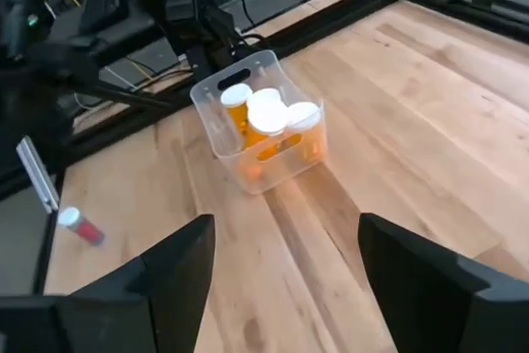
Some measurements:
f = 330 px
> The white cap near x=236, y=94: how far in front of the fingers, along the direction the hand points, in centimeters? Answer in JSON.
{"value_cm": 37.6}
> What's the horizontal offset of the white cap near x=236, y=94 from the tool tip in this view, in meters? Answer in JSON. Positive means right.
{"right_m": -0.045}
